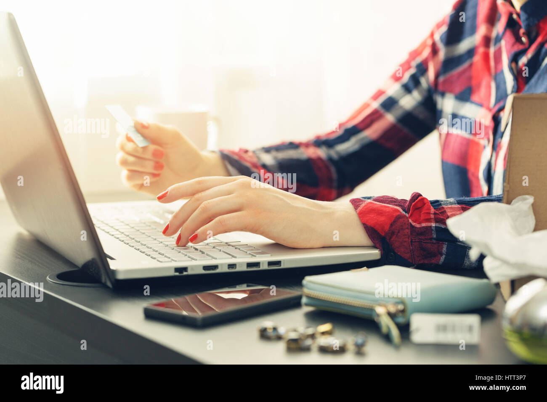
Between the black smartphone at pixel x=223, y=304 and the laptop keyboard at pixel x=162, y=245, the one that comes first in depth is the black smartphone.
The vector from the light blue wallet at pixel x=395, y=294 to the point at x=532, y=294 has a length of 10.7 centimeters.
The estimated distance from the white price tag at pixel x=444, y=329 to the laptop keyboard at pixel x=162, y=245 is 31.0 centimeters.
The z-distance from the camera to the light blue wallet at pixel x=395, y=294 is 67.4 centimeters.
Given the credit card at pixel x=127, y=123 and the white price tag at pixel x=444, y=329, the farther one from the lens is the credit card.
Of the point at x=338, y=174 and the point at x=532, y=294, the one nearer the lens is the point at x=532, y=294.
